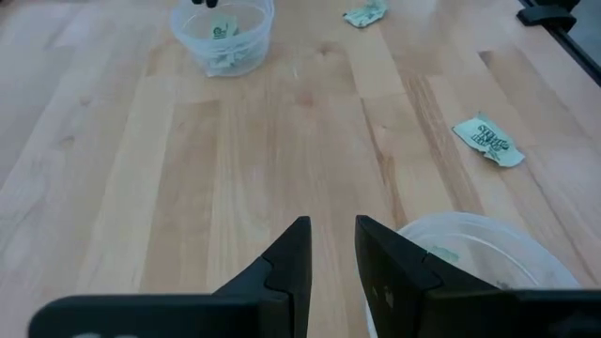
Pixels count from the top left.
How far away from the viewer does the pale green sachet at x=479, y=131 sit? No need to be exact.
About 26 centimetres from the camera.
